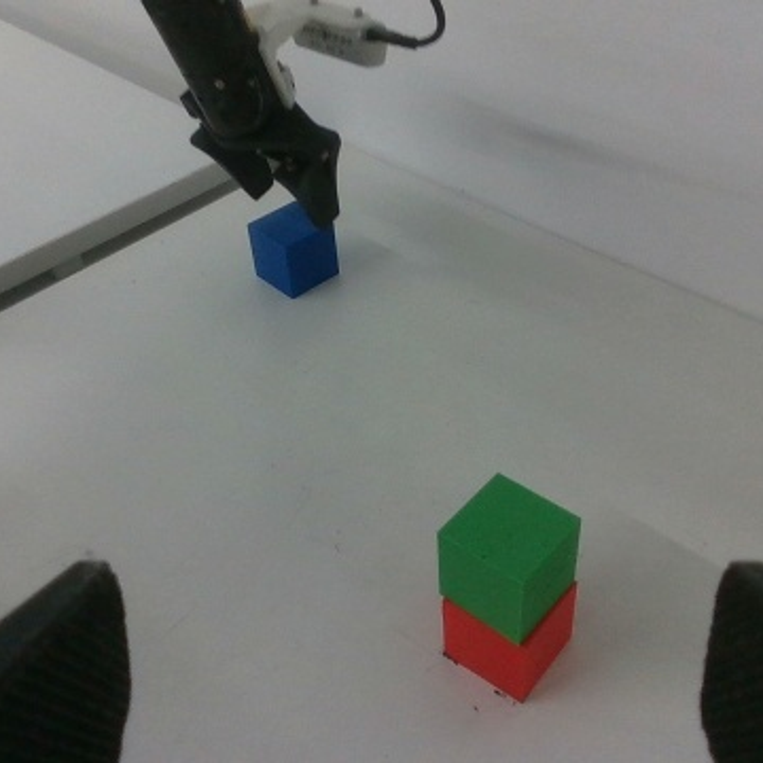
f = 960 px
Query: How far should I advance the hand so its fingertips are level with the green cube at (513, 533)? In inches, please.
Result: Approximately 12.1 inches.
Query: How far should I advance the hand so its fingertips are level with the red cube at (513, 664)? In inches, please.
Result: Approximately 12.1 inches.
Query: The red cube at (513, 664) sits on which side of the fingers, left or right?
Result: For the red cube at (513, 664), it's right.
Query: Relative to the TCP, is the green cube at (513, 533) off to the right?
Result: yes
